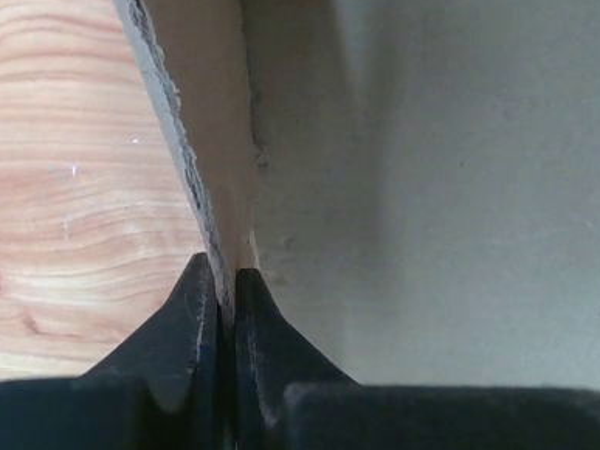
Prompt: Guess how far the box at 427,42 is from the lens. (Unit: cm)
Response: 14.1

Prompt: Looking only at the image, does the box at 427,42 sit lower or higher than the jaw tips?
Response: higher

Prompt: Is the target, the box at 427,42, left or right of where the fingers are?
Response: right

